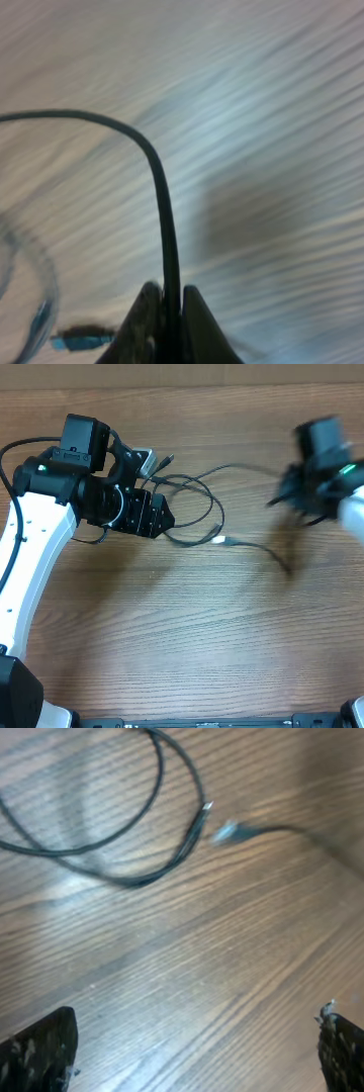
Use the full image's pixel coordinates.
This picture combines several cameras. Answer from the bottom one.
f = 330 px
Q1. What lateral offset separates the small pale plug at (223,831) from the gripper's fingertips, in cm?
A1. 1.9 centimetres right, more or less.

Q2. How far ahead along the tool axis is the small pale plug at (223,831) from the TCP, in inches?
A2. Approximately 9.3 inches.

